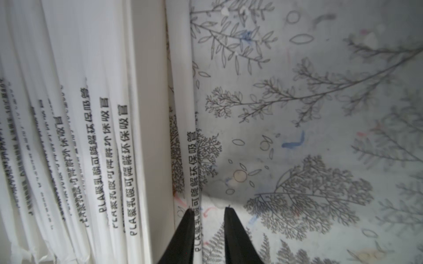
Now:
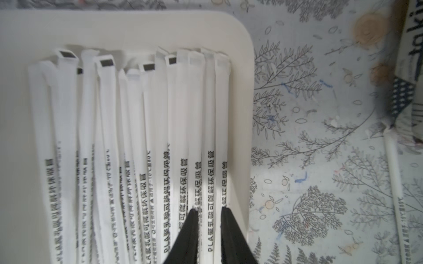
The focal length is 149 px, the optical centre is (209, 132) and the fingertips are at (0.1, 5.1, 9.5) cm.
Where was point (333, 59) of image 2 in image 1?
out of view
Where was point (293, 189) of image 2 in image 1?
[279, 157]
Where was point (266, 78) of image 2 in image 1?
out of view
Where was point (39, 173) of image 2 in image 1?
out of view
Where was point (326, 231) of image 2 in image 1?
[329, 225]
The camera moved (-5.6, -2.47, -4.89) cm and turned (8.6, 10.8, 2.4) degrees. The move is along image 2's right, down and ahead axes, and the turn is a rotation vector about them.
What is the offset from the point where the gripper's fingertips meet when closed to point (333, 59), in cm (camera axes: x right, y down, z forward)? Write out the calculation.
In image 1: out of view, so can't triangulate
Depth by eye ≈ 13.6 cm
Right of the camera ≈ 11.4 cm
Down from the camera ≈ -6.2 cm
Offset = (right, down, depth) - fingertips = (11.4, -6.2, 13.6) - (0.1, 5.1, 9.5) = (11.3, -11.3, 4.1) cm
Is that point where the fingertips would close? no
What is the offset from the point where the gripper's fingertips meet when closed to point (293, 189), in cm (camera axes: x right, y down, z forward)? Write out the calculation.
In image 1: (279, 157)
Lens distortion: small
With the camera's turn undone = (279, 157) rotated by (-8.6, -10.8, -2.4) degrees = (250, 176)
Disparity in x = 250 - 293 = -43 px
Pixels from centre = 250 - 209 = 41 px
Depth = (focal length * move right - pixels from centre * move ahead) / disparity = (149 * (-5.6) - 41 * (-4.89)) / (-43) = (-834.4 - (-200.49)) / (-43) = -633.91 / (-43) = 14.7 cm
Right of the camera ≈ 8.4 cm
Down from the camera ≈ 5.3 cm
Offset = (right, down, depth) - fingertips = (8.4, 5.3, 14.7) - (0.1, 5.1, 9.5) = (8.3, 0.2, 5.2) cm
Is that point where the fingertips would close? no
